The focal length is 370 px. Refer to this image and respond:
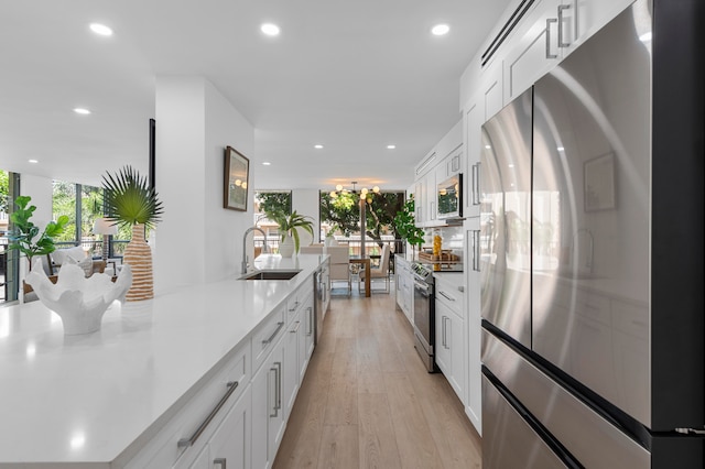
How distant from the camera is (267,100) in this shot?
3.12 metres

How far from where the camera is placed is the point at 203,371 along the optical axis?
0.94 m

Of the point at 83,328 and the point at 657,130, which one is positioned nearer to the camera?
the point at 657,130

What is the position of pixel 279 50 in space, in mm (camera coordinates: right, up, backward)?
(-443, 1115, -2252)

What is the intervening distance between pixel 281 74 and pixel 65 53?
4.33 ft

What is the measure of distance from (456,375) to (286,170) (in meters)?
4.93

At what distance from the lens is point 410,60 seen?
2.38m

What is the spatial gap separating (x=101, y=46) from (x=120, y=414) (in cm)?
234

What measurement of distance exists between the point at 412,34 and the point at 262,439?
216cm

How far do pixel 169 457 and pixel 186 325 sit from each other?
69cm

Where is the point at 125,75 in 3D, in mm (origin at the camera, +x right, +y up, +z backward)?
(-1613, 1128, -2641)

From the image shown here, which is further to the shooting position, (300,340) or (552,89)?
(300,340)

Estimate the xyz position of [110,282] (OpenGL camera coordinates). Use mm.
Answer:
(-927, -184, -1428)

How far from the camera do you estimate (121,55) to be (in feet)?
7.66

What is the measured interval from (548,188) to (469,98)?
5.10 ft

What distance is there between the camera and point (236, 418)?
1213mm

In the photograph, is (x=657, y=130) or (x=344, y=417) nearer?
(x=657, y=130)

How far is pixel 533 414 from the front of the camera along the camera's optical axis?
3.83ft

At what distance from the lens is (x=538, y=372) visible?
44.9 inches

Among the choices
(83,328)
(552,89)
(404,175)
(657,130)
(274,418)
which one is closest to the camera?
(657,130)

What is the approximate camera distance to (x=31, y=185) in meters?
7.00

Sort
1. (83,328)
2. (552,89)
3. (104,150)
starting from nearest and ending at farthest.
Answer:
(552,89), (83,328), (104,150)

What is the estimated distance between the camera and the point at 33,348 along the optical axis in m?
1.13
